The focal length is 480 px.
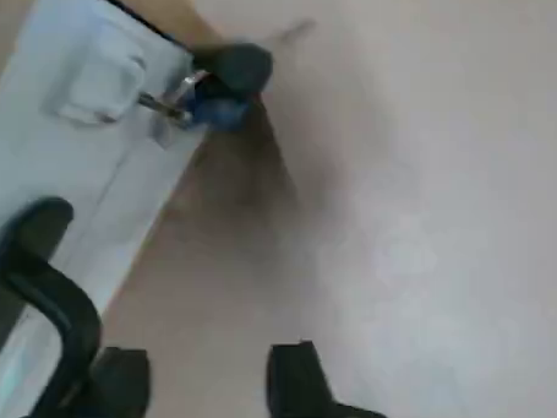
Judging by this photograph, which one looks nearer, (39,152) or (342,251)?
(39,152)

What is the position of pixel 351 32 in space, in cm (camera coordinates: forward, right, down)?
(26.2, 3.9, -9.6)

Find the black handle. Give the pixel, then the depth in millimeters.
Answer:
(76,314), 125 millimeters

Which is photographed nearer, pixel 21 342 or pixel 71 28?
pixel 71 28

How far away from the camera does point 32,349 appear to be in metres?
0.179

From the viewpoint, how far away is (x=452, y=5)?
25.6 cm

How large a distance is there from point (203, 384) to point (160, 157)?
16.4cm

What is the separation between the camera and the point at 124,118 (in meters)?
0.141

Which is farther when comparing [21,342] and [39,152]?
[21,342]

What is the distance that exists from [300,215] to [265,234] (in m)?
0.024

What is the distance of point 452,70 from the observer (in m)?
0.260

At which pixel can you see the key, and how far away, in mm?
(240,68), 169 mm

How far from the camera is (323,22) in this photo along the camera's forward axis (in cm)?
26.2

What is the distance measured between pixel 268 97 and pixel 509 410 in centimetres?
22.7

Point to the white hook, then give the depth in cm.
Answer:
(103,75), 10.9 cm

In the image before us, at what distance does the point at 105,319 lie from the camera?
0.977 ft

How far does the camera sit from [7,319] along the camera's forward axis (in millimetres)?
136

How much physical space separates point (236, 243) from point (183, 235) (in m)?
0.033

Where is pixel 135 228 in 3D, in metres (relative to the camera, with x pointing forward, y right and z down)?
(0.239, -0.074, 0.010)

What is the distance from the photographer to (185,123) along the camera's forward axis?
17.1 cm
